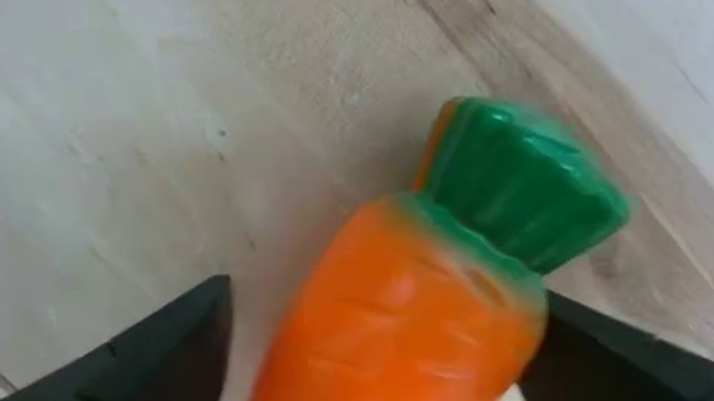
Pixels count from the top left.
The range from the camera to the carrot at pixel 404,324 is 7.1 cm.
